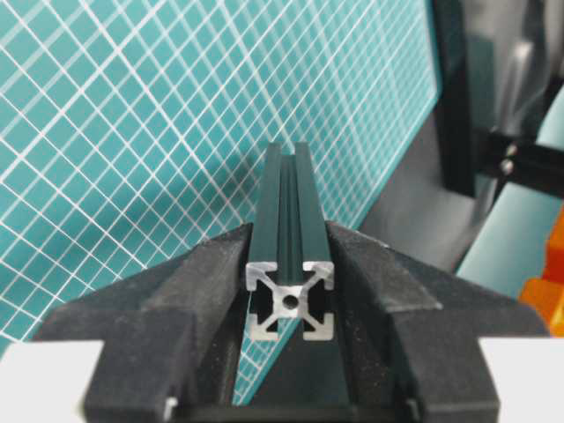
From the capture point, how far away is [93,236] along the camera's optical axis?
0.212 meters

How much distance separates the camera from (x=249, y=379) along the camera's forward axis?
35.4 cm

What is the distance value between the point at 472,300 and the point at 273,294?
5.0 cm

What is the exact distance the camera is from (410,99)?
0.402 meters

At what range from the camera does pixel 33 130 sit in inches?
7.04

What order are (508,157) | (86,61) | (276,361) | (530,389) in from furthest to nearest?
(508,157) → (276,361) → (86,61) → (530,389)

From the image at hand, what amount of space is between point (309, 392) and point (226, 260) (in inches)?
13.57

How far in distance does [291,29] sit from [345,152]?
10.3 cm

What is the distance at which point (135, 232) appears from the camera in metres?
0.228

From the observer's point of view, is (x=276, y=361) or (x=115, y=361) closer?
(x=115, y=361)

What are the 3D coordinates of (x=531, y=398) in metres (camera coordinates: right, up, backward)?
(0.034, -0.024, -0.077)

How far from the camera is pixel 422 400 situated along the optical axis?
79 mm

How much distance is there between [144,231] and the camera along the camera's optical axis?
232 mm

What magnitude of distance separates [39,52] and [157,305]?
116 mm

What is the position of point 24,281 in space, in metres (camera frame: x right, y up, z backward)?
(-0.087, -0.021, -0.195)

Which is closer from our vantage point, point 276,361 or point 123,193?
point 123,193

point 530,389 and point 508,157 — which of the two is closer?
point 530,389

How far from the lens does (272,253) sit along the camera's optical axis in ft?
0.423

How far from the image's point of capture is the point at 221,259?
118 mm

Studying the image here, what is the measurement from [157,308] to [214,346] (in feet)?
0.110

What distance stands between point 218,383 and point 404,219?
366 mm

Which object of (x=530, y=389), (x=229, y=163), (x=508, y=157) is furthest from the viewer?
(x=508, y=157)

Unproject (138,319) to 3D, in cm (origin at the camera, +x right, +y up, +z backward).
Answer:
(-2.1, -1.5, -8.4)
